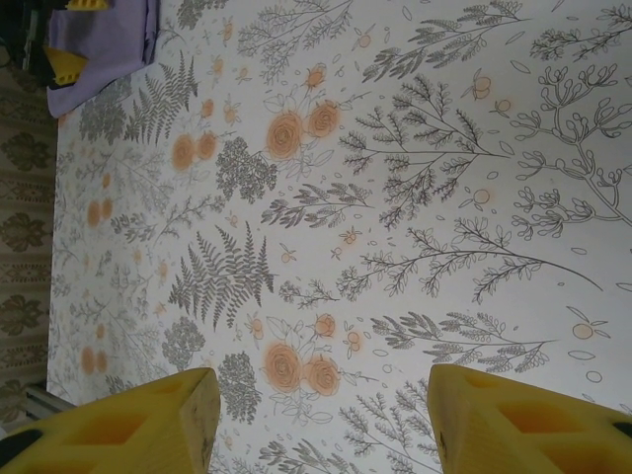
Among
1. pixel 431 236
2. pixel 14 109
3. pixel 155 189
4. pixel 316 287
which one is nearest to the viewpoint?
pixel 431 236

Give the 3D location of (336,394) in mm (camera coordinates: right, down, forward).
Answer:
(13, 117, 285)

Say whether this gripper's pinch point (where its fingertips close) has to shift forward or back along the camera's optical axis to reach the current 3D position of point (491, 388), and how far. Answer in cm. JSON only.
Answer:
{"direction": "back", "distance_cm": 1.7}

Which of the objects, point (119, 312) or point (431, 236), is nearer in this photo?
point (431, 236)

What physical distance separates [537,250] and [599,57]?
105 millimetres

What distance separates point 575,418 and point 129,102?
55.6cm

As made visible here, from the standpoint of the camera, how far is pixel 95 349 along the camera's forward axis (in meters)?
0.516

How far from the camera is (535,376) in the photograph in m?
0.209

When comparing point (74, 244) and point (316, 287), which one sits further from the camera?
point (74, 244)

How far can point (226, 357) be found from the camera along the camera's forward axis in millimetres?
359

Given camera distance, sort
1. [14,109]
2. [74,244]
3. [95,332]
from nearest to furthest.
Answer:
[95,332] → [74,244] → [14,109]

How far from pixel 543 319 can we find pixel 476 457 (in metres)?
0.170

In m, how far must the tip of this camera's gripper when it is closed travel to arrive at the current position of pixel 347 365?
0.198

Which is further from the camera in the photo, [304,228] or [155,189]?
[155,189]

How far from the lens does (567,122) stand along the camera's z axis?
207mm

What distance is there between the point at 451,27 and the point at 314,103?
0.114 metres

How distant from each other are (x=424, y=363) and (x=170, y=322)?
28.3 cm

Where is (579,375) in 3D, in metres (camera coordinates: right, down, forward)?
(0.135, 0.072, 0.198)

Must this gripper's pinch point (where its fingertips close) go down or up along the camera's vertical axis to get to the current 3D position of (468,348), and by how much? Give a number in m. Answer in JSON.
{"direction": "down", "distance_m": 0.032}

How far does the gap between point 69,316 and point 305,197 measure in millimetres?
467

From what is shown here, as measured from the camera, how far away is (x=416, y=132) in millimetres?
259

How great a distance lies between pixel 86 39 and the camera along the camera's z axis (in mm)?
541

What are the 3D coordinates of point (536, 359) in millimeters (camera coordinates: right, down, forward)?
(119, 68, 209)

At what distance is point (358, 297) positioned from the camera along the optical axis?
27.8cm

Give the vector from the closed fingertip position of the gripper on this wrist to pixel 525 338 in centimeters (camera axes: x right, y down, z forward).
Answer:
(11.4, 2.1, 12.0)

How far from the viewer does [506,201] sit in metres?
0.223

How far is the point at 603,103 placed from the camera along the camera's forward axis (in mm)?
198
